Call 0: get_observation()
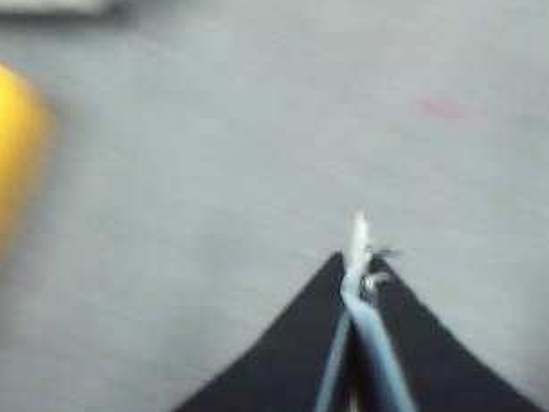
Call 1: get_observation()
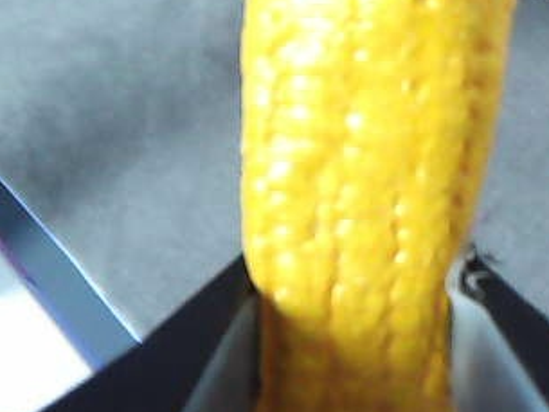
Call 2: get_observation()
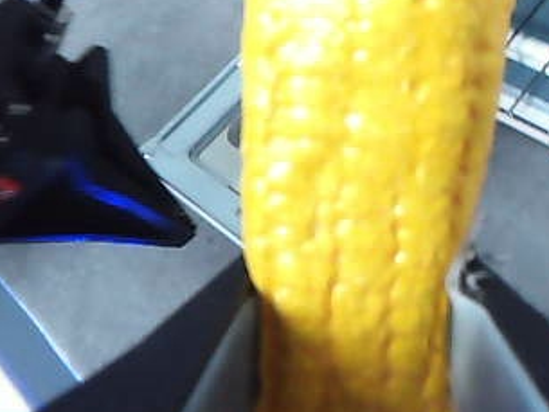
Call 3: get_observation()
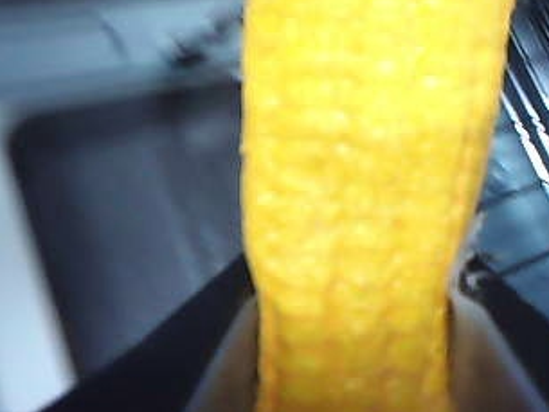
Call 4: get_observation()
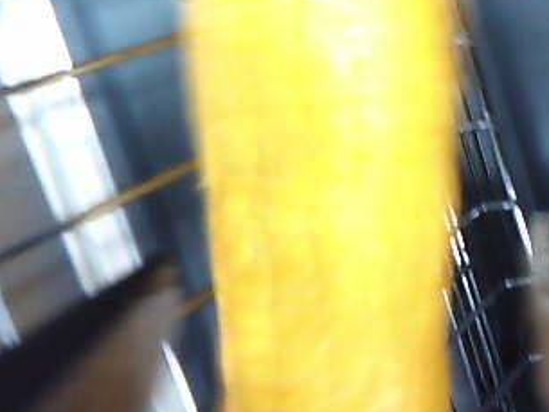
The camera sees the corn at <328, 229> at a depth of thirteen centimetres.
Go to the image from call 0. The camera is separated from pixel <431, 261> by twenty-four centimetres.
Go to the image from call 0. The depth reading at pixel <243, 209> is twenty-seven centimetres.
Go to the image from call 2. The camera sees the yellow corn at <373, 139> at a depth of eleven centimetres.
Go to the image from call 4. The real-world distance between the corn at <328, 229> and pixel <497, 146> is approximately eighteen centimetres.
